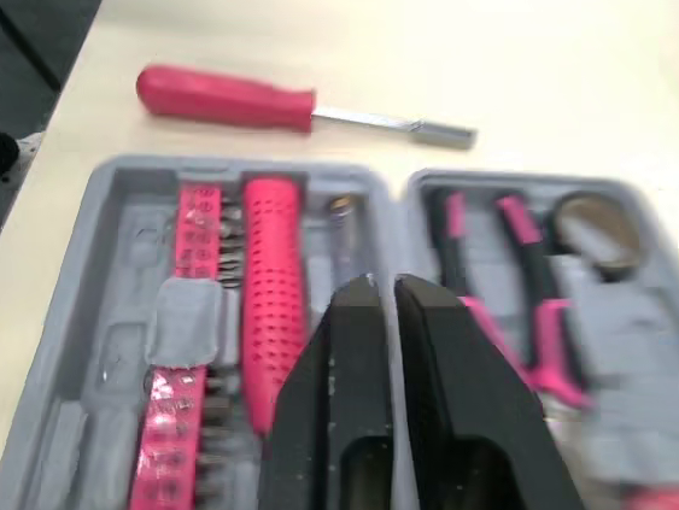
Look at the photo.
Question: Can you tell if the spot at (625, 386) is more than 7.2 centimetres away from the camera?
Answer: yes

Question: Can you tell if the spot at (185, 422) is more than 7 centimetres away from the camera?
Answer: yes

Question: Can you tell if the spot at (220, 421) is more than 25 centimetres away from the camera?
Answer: no

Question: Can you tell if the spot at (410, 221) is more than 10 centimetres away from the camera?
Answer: yes

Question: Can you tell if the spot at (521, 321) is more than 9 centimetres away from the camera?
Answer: yes

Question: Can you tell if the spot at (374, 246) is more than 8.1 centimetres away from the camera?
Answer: yes

